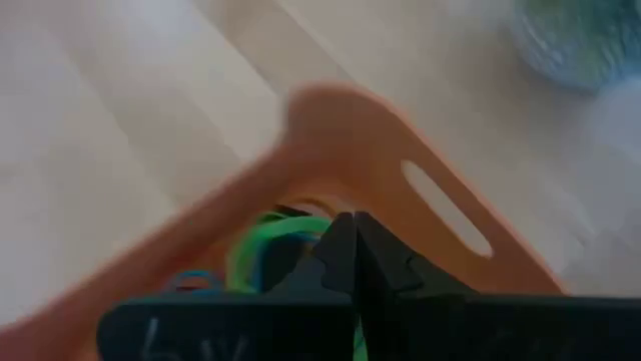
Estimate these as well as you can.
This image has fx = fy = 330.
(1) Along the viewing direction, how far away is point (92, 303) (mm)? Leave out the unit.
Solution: 139
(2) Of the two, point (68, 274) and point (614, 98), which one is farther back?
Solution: point (614, 98)
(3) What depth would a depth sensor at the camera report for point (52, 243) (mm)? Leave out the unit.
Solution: 186
